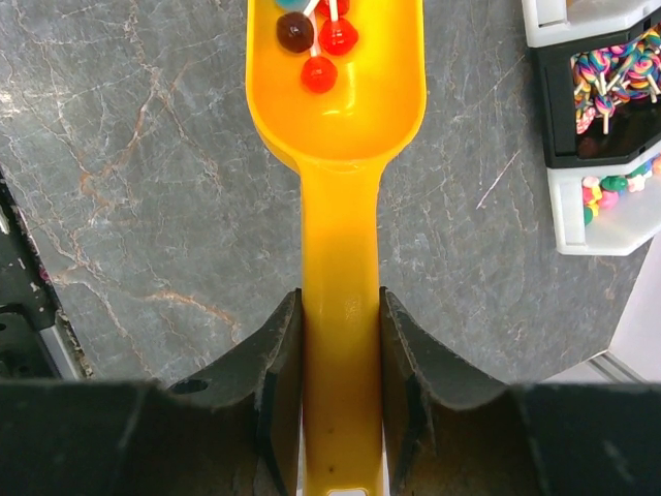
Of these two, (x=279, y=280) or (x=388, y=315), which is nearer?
(x=388, y=315)

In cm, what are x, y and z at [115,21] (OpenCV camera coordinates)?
(-12.2, -12.9, 25.7)

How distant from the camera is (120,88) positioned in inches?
10.77

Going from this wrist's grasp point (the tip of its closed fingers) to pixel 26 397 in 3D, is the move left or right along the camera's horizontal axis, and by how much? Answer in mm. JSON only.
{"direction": "left", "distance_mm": 28}

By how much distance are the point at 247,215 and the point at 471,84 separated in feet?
0.706

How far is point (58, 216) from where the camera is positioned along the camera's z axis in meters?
0.295

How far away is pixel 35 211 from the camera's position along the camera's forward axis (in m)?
0.288

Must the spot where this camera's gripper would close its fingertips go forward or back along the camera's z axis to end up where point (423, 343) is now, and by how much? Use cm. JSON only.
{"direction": "back", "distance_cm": 5.2}

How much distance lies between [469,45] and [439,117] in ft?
0.192

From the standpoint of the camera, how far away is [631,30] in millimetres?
306

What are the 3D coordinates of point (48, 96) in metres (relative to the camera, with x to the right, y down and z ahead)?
(-0.162, -0.087, 0.262)

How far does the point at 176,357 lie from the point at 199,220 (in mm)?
129

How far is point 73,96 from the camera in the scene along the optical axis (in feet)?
0.875

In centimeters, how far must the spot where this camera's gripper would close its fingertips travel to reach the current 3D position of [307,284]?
2.4

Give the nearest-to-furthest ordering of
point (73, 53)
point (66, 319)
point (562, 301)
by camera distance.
1. point (73, 53)
2. point (66, 319)
3. point (562, 301)

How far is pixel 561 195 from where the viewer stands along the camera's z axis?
43.0cm

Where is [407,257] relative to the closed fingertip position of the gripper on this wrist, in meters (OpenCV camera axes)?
(0.072, -0.008, 0.288)

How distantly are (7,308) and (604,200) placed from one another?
557 millimetres

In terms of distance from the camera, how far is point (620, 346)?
72.4cm

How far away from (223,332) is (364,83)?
0.285 metres

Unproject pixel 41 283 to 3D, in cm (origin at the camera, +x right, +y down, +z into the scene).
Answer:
(-19.9, 2.5, 31.4)

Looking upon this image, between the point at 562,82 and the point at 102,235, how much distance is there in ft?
1.216

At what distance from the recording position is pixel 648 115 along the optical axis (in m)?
0.401

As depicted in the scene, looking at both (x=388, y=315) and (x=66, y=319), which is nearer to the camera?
(x=388, y=315)

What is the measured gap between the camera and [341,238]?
0.426 feet

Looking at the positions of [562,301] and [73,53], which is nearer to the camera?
[73,53]

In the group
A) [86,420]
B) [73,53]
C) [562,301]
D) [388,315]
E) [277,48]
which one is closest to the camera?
[86,420]
